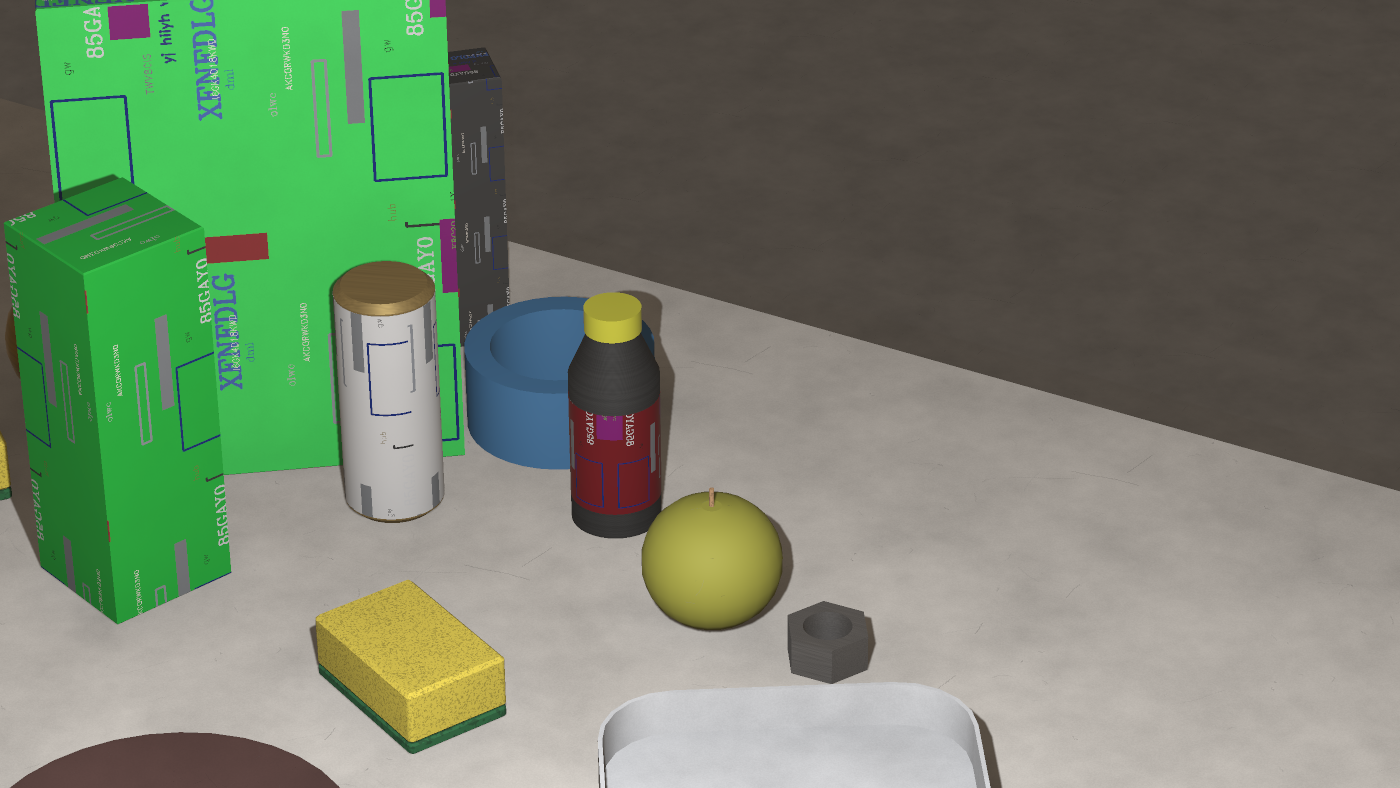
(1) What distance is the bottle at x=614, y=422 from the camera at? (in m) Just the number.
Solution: 2.12
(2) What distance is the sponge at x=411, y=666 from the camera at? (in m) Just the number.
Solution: 2.00
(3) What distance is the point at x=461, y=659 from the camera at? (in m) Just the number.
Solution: 2.01
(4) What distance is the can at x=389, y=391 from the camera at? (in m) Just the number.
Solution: 2.13
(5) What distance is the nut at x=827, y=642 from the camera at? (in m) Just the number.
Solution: 2.04
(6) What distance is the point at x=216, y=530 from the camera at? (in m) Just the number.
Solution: 2.12
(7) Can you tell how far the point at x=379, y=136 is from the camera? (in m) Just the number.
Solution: 2.12
